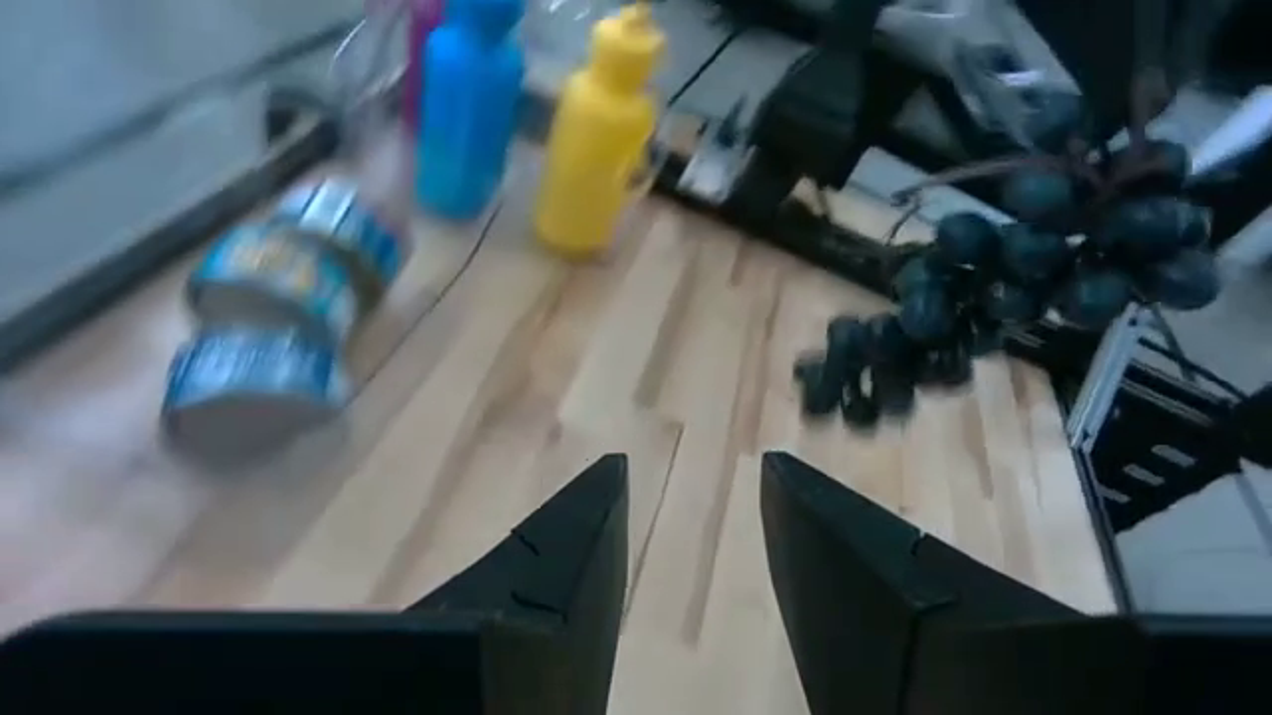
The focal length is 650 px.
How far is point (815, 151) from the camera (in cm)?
58.9
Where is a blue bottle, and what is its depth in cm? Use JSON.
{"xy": [474, 60], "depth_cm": 45.1}
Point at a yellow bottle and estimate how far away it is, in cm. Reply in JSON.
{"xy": [607, 110], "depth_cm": 46.9}
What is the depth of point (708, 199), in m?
0.664
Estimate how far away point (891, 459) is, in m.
0.519
